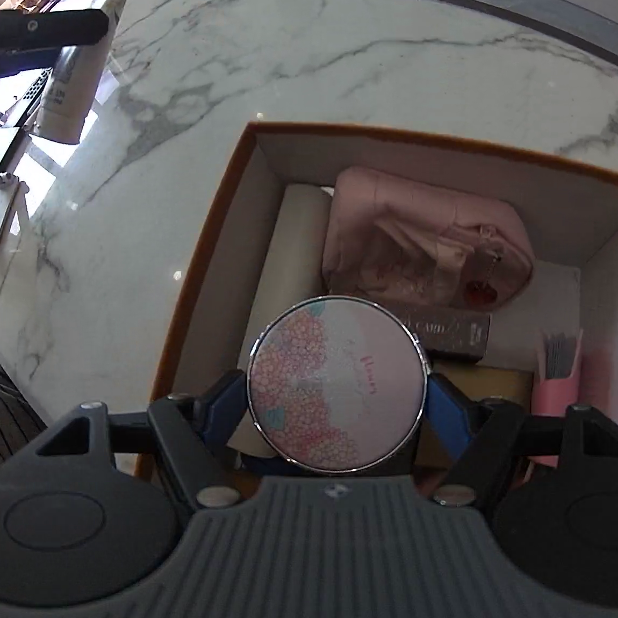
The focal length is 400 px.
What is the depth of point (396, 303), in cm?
22.2
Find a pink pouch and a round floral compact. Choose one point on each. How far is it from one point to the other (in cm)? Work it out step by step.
Pink pouch: pixel (425, 241), depth ≈ 21.2 cm
Round floral compact: pixel (337, 386), depth ≈ 12.7 cm
Difference in the image plane ≈ 7.4 cm
Depth difference = 21.2 - 12.7 = 8.5 cm
Straight-line distance = √(difference in the image plane² + depth difference²) = √(7.4² + 8.5²) = 11.3 cm
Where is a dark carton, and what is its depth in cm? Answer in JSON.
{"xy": [452, 335], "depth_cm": 21.0}
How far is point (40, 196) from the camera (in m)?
0.379
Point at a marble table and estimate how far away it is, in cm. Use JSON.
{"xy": [345, 58], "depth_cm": 34.9}
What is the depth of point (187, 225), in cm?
32.1
